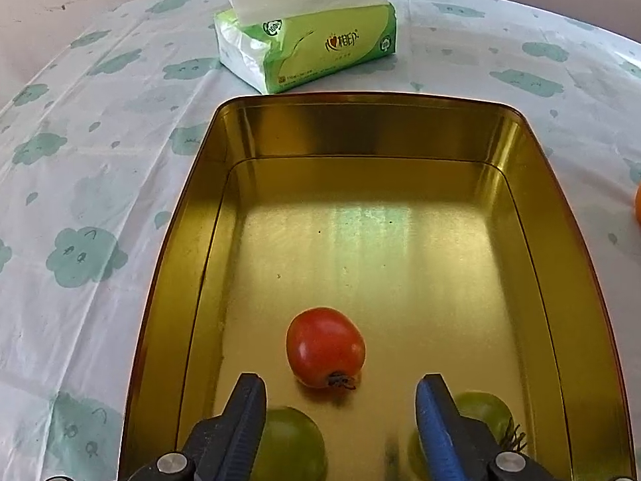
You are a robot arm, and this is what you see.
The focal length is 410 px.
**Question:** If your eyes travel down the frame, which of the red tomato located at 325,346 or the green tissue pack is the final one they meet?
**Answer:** the red tomato

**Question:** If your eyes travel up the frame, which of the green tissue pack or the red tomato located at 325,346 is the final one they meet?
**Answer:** the green tissue pack

